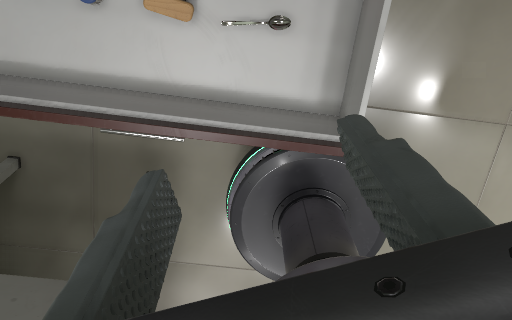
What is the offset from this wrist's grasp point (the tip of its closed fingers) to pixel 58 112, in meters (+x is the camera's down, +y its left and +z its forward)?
(-0.087, 0.348, 0.576)

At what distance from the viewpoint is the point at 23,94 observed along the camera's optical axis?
79.2 centimetres

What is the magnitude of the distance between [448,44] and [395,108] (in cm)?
22.0

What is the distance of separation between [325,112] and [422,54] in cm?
44.8

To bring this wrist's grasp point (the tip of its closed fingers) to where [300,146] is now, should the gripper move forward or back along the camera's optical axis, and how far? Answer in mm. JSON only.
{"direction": "forward", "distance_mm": 600}

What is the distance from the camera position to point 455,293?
61 millimetres

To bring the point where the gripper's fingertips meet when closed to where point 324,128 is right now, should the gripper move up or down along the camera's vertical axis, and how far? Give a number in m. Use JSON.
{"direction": "up", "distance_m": 0.065}

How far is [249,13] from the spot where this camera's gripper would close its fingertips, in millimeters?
736

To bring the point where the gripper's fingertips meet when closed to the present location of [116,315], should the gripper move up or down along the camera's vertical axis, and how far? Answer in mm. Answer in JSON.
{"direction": "down", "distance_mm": 36}

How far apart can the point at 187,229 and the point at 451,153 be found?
85.4cm

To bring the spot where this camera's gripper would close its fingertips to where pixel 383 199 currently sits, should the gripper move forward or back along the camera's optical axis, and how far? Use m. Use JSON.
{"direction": "back", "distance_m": 0.064}

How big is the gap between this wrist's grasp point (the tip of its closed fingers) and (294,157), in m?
0.839

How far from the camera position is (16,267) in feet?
4.731

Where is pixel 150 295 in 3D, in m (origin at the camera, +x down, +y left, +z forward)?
(0.042, 0.033, 0.134)

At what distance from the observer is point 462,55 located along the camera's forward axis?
3.943ft

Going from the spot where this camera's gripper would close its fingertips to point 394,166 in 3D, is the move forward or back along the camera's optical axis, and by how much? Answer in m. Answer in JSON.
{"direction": "back", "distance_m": 0.062}

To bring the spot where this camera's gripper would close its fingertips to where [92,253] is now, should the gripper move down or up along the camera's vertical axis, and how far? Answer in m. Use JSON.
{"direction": "down", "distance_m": 0.024}

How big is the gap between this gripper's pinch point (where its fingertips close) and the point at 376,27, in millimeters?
646

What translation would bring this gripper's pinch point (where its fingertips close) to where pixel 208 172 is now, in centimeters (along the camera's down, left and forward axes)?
(3.4, 14.5, 113.7)

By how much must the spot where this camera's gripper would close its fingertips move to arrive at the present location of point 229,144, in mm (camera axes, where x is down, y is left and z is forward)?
(-50, 79, 1104)
